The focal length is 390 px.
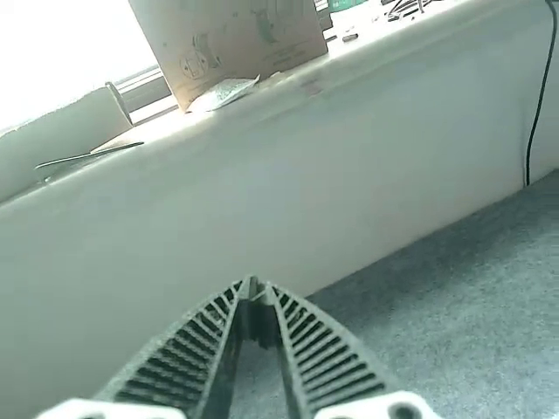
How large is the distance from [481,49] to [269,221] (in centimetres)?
31.3

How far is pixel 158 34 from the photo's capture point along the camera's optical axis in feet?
1.15

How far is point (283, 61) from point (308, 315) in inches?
13.78

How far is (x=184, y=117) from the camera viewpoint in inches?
16.08

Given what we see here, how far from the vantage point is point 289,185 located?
471 millimetres

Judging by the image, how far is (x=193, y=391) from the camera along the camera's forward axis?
8.1 cm

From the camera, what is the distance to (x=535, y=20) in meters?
0.45

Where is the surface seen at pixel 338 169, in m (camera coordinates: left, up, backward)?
(-0.059, 0.050, -0.477)

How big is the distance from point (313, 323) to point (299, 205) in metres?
0.39

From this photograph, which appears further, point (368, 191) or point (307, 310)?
point (368, 191)

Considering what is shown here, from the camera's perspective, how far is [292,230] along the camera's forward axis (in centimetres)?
49.2

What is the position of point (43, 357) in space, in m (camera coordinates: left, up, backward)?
(0.286, -0.171, -0.457)

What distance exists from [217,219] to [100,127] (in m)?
0.16

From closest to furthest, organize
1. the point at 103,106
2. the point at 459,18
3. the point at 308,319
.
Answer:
1. the point at 308,319
2. the point at 103,106
3. the point at 459,18

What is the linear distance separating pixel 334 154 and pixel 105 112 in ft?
0.81

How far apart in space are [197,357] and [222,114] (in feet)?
1.14

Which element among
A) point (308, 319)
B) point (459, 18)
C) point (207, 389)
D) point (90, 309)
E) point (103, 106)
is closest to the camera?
point (207, 389)

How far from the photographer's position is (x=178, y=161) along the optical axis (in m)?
0.42

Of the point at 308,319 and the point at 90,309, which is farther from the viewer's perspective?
the point at 90,309

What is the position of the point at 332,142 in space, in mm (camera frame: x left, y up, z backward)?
(-50, 79, -459)

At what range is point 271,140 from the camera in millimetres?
439

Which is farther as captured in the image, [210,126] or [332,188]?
[332,188]

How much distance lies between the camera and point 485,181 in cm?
53.4
